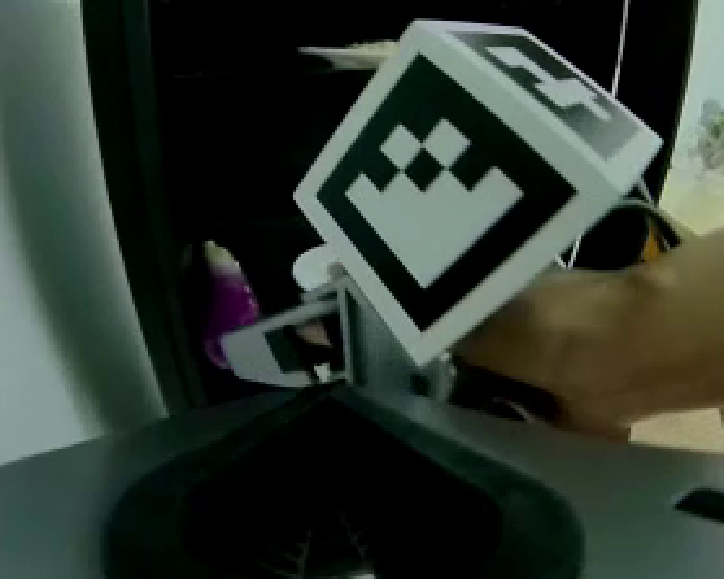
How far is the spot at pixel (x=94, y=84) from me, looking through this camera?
0.151 m

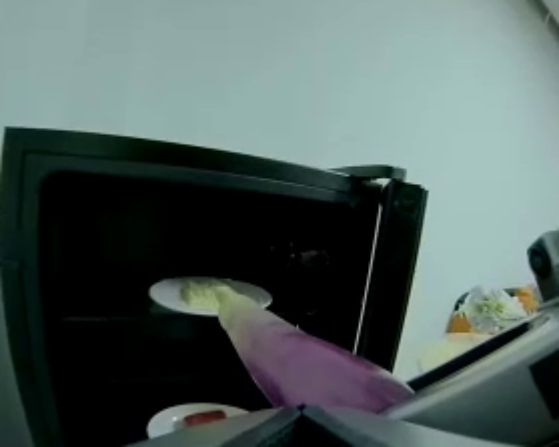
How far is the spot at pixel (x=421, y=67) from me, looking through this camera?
1.096 m

